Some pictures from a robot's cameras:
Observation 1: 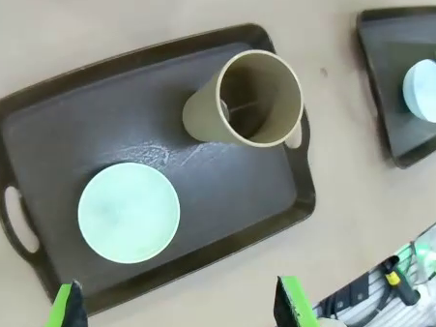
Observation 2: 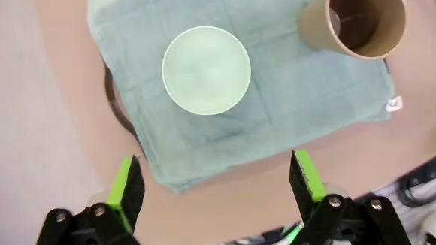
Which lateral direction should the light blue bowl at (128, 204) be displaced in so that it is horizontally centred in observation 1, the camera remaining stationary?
right
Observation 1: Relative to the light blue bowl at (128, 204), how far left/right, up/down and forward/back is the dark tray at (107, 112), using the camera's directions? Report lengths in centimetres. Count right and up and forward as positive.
-3.6, 11.3, 3.1
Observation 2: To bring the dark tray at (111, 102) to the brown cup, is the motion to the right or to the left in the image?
right
